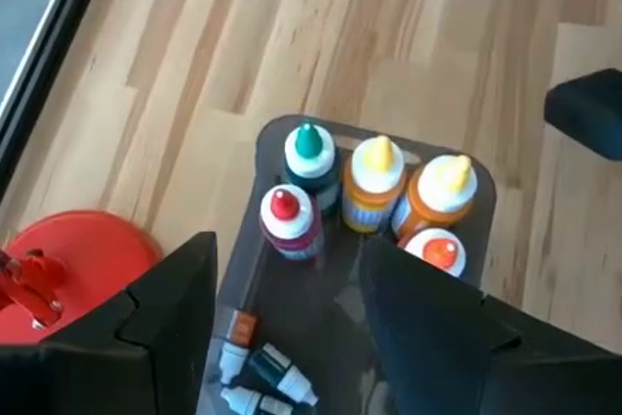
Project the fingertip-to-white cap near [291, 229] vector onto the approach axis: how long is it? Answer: Around 124 millimeters.
